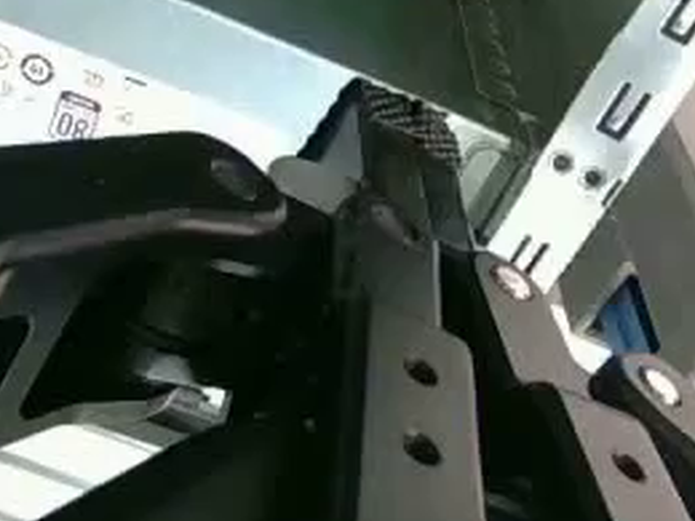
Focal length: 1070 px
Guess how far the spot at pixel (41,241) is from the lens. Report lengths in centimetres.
9.0 centimetres

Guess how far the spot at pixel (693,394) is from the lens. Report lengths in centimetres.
12.1 centimetres

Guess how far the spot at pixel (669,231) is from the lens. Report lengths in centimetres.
31.9 centimetres

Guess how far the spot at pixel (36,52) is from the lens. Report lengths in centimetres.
20.9 centimetres

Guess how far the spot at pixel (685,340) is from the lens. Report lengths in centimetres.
27.8 centimetres

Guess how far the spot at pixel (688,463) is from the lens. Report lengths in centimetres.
11.0 centimetres

